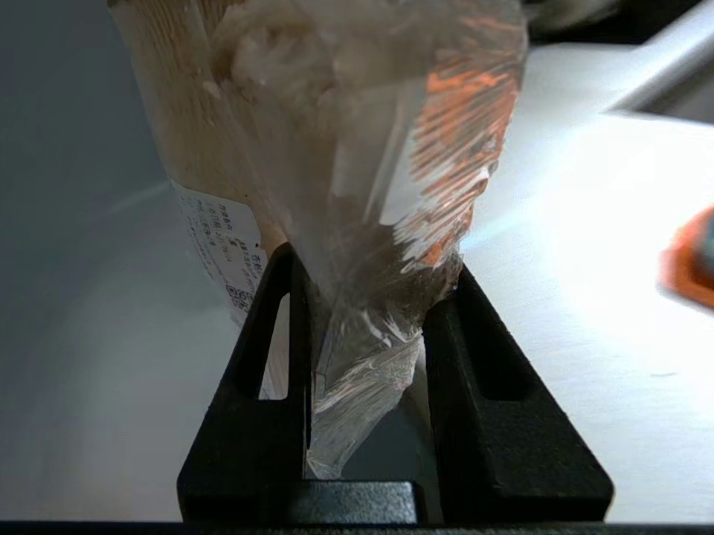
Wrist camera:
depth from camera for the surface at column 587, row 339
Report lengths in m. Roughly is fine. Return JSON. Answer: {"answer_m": 0.64}
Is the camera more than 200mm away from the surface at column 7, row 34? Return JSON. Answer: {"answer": true}
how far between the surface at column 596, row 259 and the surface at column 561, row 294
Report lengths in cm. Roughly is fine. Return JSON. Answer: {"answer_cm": 8}
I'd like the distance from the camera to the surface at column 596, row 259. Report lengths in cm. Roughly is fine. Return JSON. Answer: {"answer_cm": 73}
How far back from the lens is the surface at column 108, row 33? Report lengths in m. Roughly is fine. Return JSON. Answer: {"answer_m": 0.48}
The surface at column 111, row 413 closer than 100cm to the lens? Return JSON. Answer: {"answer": true}
